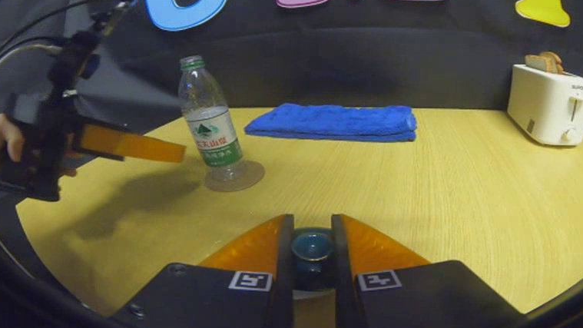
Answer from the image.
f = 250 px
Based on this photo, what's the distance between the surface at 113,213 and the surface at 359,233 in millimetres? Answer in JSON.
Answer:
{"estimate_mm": 412}
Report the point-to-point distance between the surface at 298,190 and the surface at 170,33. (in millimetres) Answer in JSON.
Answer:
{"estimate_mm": 653}
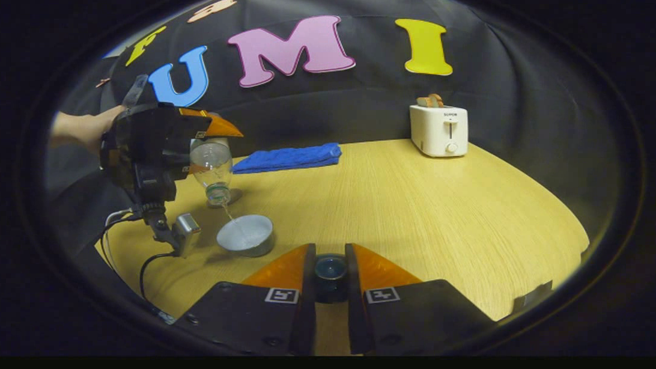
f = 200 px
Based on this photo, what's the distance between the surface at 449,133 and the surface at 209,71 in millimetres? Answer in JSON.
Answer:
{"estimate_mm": 832}
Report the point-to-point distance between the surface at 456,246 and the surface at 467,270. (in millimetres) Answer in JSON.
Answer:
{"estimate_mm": 49}
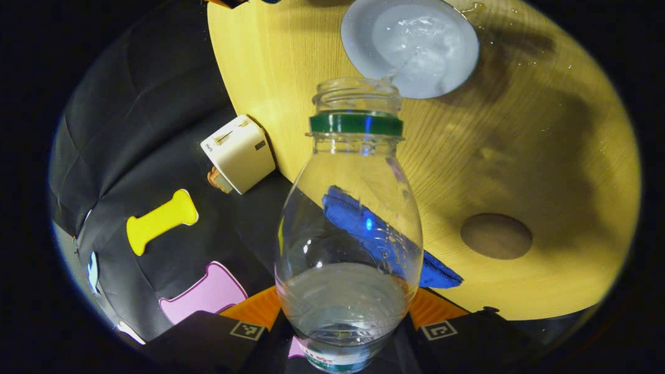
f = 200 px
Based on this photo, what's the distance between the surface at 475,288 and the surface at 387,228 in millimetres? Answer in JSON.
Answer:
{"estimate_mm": 395}
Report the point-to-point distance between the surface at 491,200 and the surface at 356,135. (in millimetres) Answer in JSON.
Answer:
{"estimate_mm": 169}
